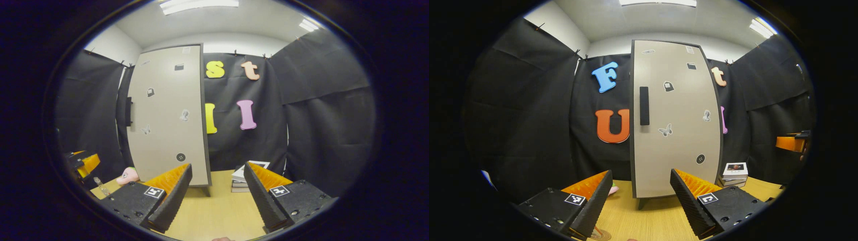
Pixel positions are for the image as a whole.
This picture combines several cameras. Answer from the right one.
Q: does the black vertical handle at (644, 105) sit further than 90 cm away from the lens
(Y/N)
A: N
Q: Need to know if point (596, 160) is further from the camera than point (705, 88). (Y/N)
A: Y
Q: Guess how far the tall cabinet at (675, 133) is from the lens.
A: Approx. 40.5 cm
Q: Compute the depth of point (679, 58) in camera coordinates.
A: Approx. 45.4 cm
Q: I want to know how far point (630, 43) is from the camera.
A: Approx. 131.4 cm
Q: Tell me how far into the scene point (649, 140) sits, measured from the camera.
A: Approx. 39.5 cm
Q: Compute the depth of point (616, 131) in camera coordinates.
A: Approx. 82.0 cm
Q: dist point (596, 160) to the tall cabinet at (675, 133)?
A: Approx. 68.5 cm
